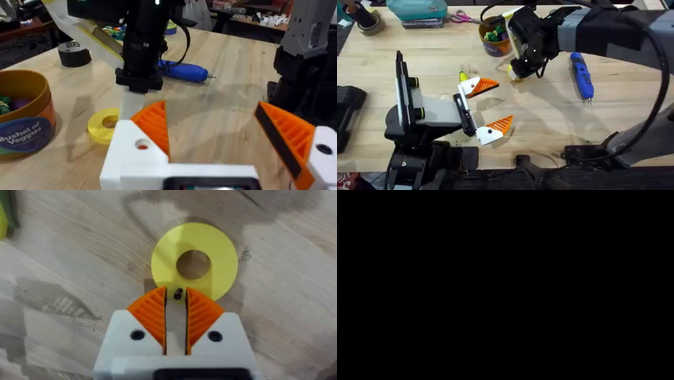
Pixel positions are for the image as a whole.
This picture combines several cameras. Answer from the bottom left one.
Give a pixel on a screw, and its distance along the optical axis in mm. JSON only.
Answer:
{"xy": [177, 293], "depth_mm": 203}

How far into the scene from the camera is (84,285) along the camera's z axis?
23.2 centimetres

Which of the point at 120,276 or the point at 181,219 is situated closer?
the point at 181,219

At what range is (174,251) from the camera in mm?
193

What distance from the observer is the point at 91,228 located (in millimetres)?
207

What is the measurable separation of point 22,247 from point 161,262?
165 mm

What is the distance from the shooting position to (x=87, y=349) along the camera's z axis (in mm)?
267

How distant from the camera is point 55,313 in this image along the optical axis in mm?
250

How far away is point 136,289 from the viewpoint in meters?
0.229

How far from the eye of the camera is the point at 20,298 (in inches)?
9.69

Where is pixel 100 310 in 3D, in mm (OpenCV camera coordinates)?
(-88, 36, 243)

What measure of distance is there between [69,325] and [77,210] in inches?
5.83

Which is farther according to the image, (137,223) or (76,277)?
(76,277)

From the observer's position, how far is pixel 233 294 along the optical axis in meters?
0.221

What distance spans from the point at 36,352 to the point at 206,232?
288mm

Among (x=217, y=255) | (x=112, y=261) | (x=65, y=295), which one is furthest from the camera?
(x=65, y=295)

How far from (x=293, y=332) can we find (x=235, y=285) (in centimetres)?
9.5

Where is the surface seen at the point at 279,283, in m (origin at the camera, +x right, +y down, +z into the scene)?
(0.120, 0.001, 0.212)
